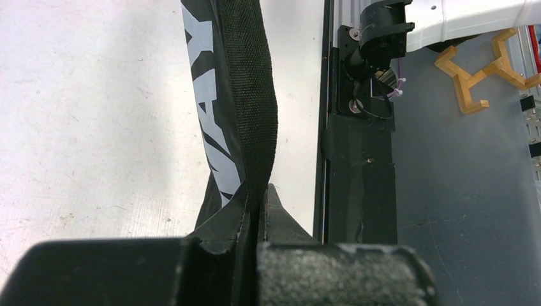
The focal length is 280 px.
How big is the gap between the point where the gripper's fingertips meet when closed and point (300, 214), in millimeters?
312

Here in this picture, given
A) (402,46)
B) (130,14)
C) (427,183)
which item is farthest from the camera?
(427,183)

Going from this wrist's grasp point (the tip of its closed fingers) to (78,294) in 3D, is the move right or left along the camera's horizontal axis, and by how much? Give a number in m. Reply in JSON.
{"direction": "left", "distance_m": 0.016}

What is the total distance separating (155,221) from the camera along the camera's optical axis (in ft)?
1.268

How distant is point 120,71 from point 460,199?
0.660 m

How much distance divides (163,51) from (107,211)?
0.264m

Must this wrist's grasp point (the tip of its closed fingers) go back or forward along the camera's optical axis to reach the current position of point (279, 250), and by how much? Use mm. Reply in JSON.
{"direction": "back", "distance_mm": 116}

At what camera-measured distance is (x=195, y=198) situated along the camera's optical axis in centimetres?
40.9

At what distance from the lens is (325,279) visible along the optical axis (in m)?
0.031

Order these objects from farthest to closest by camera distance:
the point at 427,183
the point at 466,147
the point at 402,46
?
the point at 466,147
the point at 427,183
the point at 402,46

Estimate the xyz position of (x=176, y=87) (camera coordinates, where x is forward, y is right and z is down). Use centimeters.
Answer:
(44.2, -14.9, -11.2)

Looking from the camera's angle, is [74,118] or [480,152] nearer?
[74,118]

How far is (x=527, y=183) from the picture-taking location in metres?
0.607

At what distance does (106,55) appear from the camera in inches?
16.69

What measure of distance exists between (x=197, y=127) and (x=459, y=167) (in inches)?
20.65

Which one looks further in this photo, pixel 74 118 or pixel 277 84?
pixel 277 84

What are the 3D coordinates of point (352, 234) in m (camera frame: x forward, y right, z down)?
(0.462, 0.140, 0.132)

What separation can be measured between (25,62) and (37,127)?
102 millimetres

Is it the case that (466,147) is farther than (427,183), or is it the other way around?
(466,147)

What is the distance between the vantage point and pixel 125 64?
429mm

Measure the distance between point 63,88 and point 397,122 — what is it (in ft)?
1.888

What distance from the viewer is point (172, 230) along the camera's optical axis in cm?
39.0

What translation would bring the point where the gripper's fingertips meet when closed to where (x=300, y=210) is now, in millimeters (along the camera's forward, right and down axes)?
(299, 56, 70)

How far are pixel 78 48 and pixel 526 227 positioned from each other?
2.960 feet

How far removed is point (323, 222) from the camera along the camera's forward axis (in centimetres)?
45.5

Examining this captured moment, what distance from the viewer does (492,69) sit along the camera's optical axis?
650 millimetres

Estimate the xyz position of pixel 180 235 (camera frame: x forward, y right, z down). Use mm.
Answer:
(391, -125, 112)
